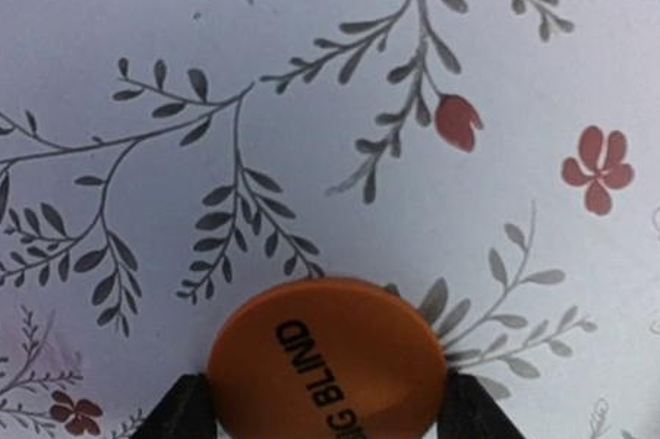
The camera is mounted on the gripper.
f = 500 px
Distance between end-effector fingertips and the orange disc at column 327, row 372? Approx. 1.0 cm
